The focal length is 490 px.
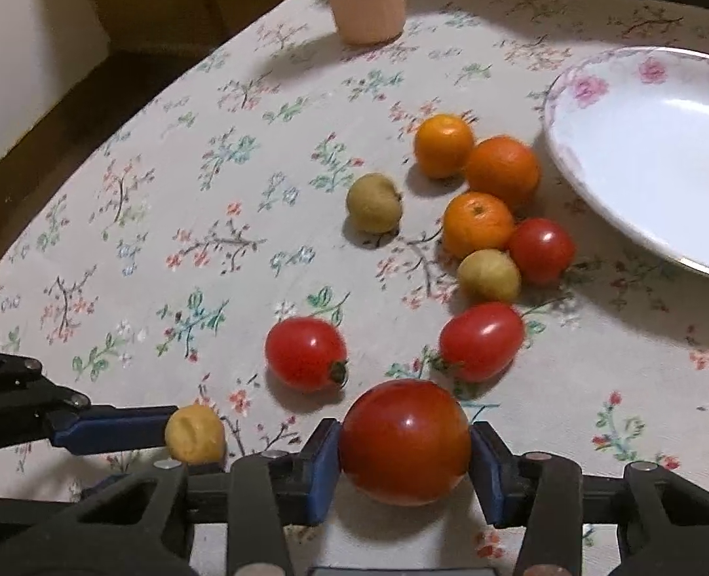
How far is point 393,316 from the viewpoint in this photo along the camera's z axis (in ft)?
0.695

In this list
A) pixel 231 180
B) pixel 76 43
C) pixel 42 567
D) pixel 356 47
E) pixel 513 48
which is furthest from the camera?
pixel 76 43

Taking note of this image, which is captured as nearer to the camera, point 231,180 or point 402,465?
point 402,465

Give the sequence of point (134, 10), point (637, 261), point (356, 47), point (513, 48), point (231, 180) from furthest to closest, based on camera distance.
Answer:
point (134, 10), point (356, 47), point (513, 48), point (231, 180), point (637, 261)

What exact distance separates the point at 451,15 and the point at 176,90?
24.1cm

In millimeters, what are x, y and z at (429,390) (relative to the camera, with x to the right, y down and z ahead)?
(21, 28, 133)

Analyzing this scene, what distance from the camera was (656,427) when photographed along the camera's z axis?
0.503ft

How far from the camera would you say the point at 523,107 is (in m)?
0.273

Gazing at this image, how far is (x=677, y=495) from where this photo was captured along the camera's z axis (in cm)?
6.9

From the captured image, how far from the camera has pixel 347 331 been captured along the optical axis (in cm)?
21.3

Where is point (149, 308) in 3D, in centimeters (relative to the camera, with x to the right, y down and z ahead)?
(-11.1, 1.0, 24.8)

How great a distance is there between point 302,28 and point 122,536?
43.3 cm

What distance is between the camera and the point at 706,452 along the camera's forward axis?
141 millimetres

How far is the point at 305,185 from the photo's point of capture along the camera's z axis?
0.273 meters

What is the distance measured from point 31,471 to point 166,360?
4.17 inches

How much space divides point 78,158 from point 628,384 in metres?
1.140

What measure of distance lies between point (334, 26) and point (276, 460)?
39.0 cm

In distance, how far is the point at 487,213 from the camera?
203mm

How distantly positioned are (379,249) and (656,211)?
5.39 inches

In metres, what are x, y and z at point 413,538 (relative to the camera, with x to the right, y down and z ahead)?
(0.020, 0.089, 0.158)

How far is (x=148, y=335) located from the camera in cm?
23.8

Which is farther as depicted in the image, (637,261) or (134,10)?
(134,10)

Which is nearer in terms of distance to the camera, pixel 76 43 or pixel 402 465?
pixel 402 465
